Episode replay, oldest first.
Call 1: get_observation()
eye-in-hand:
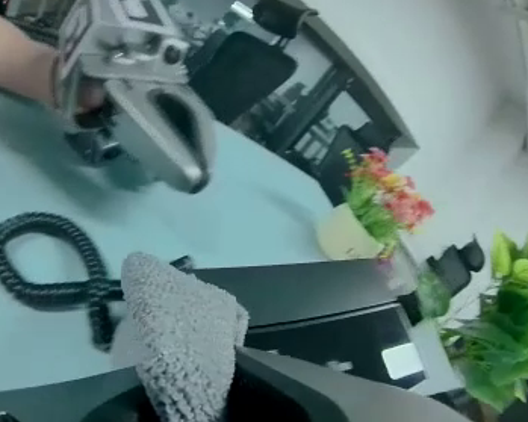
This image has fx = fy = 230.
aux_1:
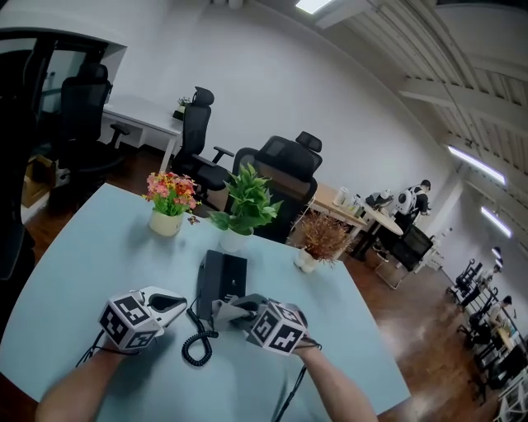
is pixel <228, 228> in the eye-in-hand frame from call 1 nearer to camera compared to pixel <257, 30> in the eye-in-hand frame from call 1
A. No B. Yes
B
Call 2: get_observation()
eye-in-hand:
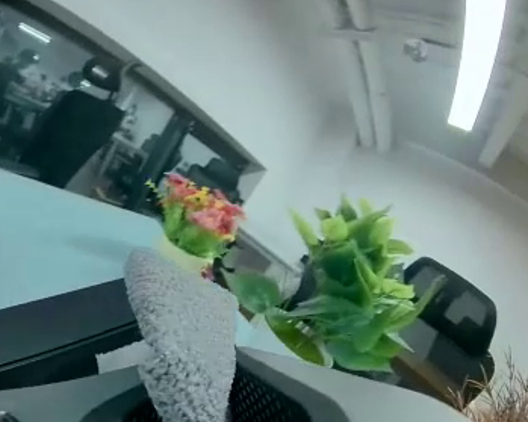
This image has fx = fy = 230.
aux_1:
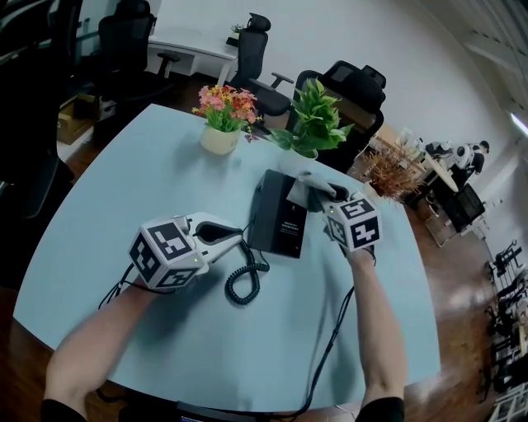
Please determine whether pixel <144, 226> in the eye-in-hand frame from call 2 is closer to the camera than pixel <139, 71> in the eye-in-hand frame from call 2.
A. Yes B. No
A
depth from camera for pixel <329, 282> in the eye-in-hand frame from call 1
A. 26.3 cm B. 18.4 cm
B
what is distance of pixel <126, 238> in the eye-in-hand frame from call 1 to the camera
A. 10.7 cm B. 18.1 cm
B
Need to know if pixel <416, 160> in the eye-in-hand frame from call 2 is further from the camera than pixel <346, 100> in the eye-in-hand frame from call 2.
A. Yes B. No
B
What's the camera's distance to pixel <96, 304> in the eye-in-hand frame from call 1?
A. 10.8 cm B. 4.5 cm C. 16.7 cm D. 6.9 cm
A
